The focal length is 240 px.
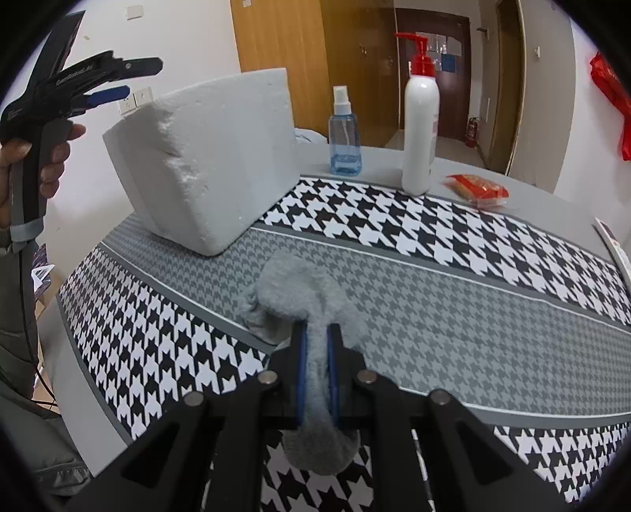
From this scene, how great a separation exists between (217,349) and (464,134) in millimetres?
3917

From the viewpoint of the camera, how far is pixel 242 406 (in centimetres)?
6.3

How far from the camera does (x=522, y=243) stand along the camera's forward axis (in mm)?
196

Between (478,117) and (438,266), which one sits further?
(478,117)

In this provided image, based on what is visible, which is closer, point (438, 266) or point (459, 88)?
point (438, 266)

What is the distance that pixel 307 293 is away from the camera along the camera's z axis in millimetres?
140

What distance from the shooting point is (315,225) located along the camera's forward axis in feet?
0.802

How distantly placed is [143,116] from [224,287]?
0.533 ft

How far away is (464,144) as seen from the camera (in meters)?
2.616

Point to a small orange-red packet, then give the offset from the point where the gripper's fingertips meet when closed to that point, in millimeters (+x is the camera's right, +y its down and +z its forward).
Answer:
(477, 190), offset (198, -132, 109)

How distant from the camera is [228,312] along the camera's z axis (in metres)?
0.179

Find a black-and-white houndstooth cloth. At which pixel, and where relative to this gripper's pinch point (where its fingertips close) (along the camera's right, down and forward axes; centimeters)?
(453, 236), offset (13.7, -6.9, 8.4)

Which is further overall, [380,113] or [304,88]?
[380,113]

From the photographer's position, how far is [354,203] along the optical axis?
26.8 centimetres

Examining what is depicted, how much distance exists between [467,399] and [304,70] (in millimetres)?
1482

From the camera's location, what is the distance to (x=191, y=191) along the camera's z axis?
6.76 inches

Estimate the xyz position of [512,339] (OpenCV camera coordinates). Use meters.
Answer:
(0.147, 0.053, 0.130)

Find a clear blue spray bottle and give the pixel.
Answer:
(345,138)

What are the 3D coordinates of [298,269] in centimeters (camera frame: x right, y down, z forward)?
(-1.1, 0.1, 15.7)

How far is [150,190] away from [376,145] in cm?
237.9
